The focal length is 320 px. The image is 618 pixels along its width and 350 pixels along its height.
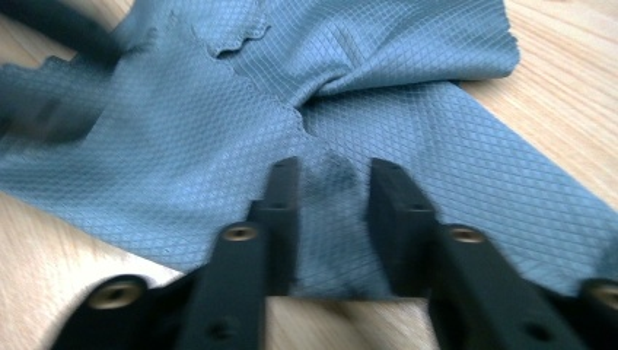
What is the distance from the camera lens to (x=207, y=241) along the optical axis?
94 millimetres

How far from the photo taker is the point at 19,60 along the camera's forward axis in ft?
0.475

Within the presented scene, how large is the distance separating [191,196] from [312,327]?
0.182ft

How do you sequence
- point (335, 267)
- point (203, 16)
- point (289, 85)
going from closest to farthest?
point (335, 267), point (289, 85), point (203, 16)

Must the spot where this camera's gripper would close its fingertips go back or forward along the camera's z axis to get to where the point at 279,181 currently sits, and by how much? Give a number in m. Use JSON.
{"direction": "back", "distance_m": 0.031}

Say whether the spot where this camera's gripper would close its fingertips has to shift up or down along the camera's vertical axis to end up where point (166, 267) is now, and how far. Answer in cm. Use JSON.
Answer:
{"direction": "down", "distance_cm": 2.1}

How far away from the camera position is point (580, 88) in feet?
0.442

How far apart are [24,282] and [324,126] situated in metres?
0.113

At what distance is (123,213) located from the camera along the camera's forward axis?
9.7 centimetres

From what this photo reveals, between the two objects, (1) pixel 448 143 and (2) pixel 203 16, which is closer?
(1) pixel 448 143

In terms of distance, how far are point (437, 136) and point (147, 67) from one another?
119 mm

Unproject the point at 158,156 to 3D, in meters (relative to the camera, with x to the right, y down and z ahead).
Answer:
(-0.051, -0.006, 0.107)

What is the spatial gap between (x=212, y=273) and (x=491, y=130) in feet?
0.363

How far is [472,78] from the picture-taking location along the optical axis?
0.417 feet

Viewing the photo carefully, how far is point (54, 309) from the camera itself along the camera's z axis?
0.100m

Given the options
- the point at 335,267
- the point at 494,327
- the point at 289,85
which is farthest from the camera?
the point at 289,85

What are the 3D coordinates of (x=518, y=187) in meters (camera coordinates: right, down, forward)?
(0.072, 0.004, 0.109)

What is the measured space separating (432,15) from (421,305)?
0.352 ft

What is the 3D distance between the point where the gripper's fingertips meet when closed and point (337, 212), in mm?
15

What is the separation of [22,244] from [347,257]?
11.2 centimetres

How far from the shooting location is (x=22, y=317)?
0.100 meters

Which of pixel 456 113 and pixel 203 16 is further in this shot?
pixel 203 16

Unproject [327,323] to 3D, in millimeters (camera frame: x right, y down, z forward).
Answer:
(6, 46, 97)

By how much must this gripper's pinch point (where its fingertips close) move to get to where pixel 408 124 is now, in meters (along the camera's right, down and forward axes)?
(0.031, -0.026, 0.013)

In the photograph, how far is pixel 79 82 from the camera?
13.2 cm

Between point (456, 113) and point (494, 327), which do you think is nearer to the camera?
point (494, 327)

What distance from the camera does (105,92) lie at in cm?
12.6
